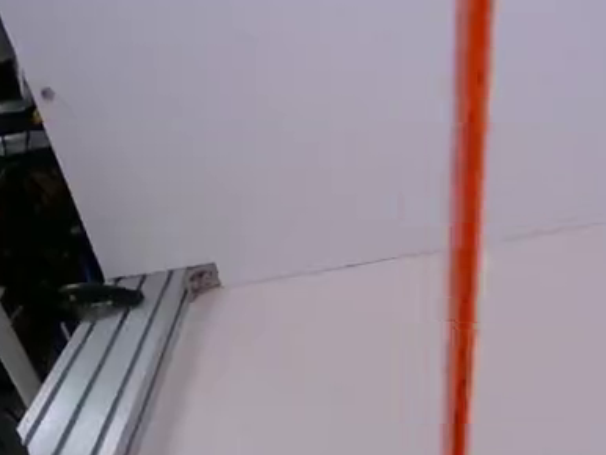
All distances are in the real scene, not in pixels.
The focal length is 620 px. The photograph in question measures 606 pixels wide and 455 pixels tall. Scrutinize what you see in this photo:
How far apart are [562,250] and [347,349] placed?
31.6 centimetres

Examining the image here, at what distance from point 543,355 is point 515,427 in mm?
107

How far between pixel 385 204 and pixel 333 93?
157mm

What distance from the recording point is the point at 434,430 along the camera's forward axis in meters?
0.539

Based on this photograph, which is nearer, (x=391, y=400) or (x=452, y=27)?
(x=391, y=400)

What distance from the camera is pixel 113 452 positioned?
550mm

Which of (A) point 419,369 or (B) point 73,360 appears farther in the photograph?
(B) point 73,360

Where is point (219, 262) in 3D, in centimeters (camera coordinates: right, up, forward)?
(-11.4, -4.9, 84.5)

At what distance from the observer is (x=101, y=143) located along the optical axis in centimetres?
78.0

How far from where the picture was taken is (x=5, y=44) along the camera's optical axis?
180.1 centimetres

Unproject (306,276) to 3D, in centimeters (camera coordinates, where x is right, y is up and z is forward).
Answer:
(0.6, -6.8, 83.4)

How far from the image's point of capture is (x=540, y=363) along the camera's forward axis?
591 millimetres

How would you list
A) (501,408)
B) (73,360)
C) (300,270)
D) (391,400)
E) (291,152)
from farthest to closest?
(300,270) > (291,152) > (73,360) > (391,400) > (501,408)

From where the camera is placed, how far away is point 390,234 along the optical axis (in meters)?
0.818

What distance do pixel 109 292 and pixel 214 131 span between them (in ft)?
0.797

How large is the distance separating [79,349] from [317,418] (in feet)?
1.005

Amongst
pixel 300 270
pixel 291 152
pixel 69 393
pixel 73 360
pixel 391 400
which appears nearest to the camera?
pixel 391 400

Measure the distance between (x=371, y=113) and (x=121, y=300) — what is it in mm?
388

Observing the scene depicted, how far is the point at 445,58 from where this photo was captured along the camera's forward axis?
72.6 centimetres

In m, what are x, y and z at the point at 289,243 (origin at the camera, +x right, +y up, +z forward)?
(-0.017, -0.023, 0.829)

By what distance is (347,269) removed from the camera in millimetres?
836

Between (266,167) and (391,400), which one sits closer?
(391,400)

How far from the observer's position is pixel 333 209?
2.646 feet
